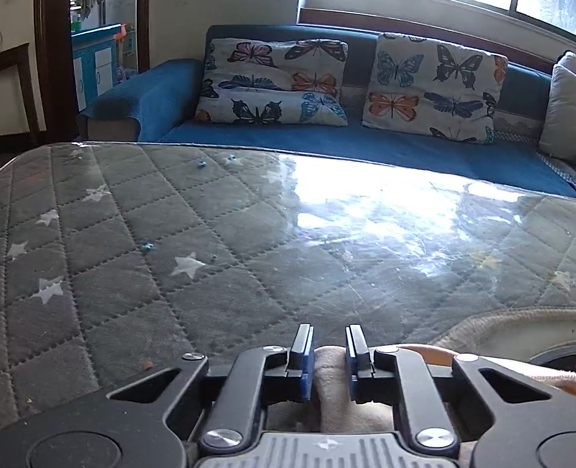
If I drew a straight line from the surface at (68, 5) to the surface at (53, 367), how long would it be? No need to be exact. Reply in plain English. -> Roughly 257 centimetres.
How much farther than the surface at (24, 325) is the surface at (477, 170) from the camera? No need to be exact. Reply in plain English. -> It's 99 centimetres farther away.
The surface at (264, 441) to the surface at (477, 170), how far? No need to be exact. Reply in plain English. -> They're about 133 centimetres apart.
